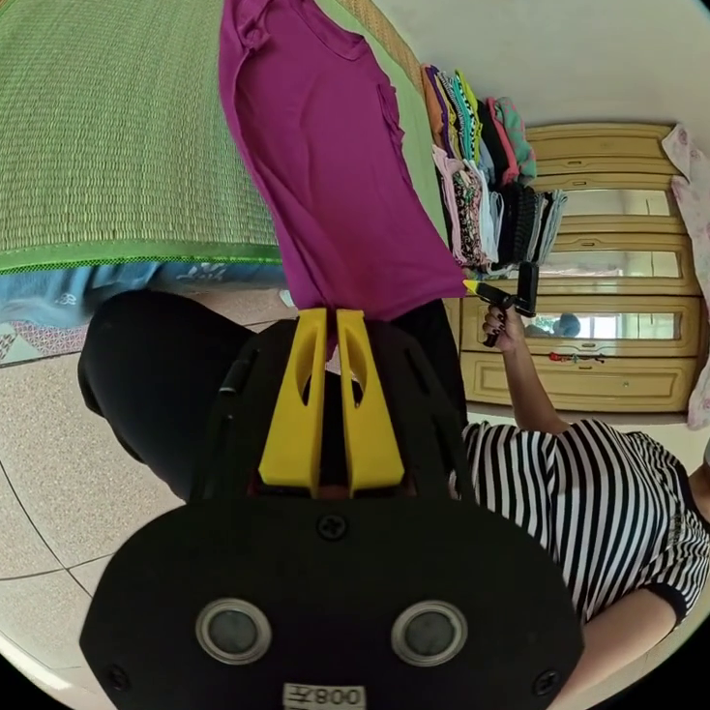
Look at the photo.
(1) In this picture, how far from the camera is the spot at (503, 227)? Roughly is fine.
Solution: 104 cm or so.
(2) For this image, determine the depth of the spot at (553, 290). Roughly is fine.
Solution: 127 cm or so.
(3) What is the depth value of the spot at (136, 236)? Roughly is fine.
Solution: I'd say 15 cm.
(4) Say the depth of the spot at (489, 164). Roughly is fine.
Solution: 97 cm, roughly.
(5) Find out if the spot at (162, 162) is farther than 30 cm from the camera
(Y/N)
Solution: N
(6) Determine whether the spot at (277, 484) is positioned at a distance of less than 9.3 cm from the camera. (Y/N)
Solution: Y
